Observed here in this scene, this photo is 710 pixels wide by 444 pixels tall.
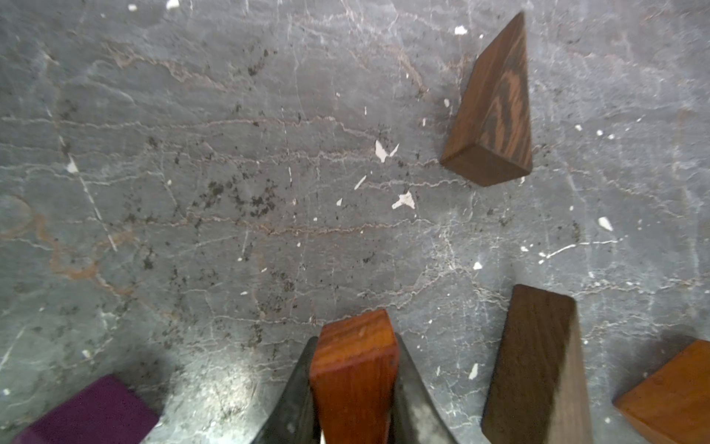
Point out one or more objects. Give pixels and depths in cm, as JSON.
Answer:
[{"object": "red-brown wedge", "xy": [354, 383], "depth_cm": 6.6}]

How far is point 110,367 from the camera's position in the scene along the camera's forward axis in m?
0.093

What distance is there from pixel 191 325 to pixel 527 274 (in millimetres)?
153

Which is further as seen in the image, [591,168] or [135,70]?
[591,168]

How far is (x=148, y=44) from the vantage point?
10.6 cm

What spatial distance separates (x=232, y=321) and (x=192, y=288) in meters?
0.020

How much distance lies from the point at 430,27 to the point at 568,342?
0.143 metres

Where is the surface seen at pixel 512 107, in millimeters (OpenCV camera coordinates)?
(61, -38, 96)

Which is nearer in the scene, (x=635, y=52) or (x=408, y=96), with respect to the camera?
(x=408, y=96)

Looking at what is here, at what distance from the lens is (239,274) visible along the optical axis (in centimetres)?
10.3

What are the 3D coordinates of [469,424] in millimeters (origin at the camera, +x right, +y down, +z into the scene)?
(52, 89, 111)

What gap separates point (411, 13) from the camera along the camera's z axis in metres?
0.125

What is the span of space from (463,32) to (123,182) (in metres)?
0.171

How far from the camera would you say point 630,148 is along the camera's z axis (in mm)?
138

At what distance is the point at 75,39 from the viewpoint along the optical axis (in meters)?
0.102

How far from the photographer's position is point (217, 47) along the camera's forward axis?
0.360 ft

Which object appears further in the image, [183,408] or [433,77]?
[433,77]

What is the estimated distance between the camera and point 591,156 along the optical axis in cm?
13.4
